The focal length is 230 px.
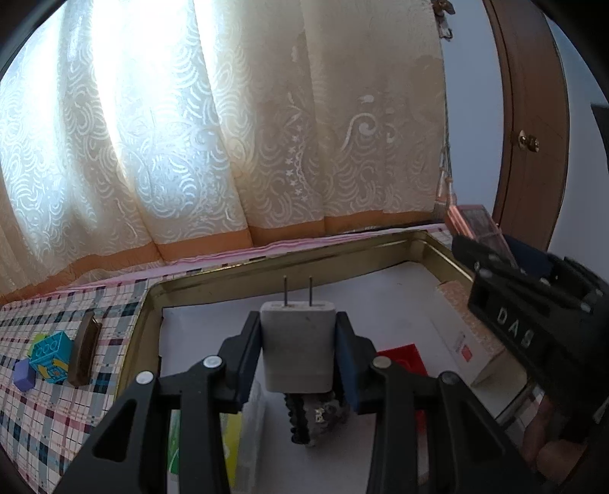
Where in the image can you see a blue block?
[51,355]

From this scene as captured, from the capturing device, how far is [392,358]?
0.14 m

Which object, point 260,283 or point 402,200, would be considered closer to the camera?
point 260,283

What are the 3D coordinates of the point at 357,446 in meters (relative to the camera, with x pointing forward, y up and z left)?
(0.106, -0.115, -0.037)

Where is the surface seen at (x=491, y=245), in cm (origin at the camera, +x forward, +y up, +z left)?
(12.3, 1.0, -13.7)

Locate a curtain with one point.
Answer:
(228, 133)

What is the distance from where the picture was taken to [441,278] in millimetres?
214

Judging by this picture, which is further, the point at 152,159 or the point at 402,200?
the point at 402,200

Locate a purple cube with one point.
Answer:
(23, 376)

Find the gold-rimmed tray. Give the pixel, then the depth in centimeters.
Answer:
(267, 266), 21.5 centimeters

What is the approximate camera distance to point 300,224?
1.059 ft

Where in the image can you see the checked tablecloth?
(46, 399)

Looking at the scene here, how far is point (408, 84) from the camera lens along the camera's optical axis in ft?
0.72

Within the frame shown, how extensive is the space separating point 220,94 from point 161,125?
0.08 meters

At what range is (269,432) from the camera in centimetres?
12.0

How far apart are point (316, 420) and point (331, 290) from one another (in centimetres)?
14.4

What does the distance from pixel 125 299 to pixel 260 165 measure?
0.25 metres

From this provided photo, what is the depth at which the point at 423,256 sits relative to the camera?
23.6 cm

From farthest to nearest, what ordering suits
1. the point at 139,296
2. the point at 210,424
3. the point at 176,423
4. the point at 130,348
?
the point at 139,296
the point at 130,348
the point at 176,423
the point at 210,424

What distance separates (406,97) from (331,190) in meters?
0.18

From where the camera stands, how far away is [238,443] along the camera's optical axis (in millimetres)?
92

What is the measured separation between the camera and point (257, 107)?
22.4cm

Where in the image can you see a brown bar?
(85, 350)
